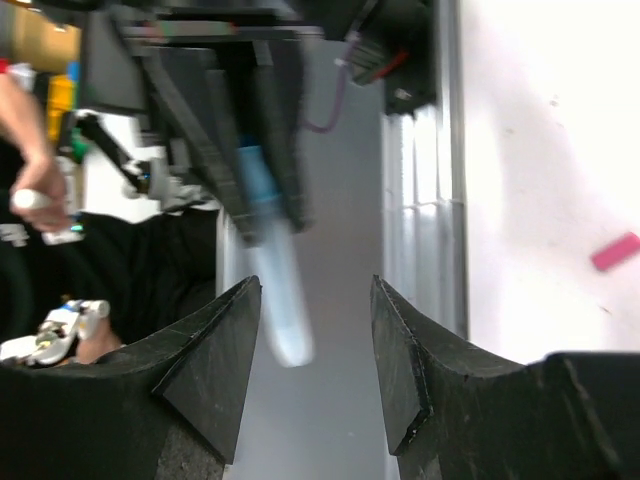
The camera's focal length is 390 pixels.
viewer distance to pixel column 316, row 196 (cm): 56.7
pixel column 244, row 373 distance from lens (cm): 12.3
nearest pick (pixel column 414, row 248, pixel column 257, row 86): pixel column 257, row 86
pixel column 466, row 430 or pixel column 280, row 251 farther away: pixel column 280, row 251
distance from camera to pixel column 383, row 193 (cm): 45.8
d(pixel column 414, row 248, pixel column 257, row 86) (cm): 29.9
